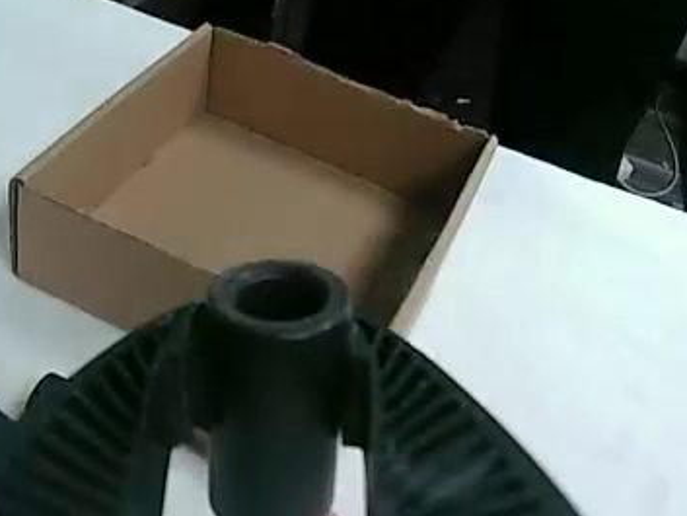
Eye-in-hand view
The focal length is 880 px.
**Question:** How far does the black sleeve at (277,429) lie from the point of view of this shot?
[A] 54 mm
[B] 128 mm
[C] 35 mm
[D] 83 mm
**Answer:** B

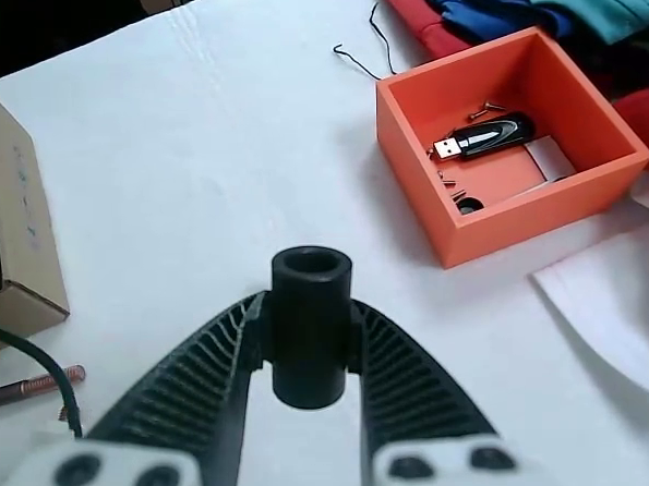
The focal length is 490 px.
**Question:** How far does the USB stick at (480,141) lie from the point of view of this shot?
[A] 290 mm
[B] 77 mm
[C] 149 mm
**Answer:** A

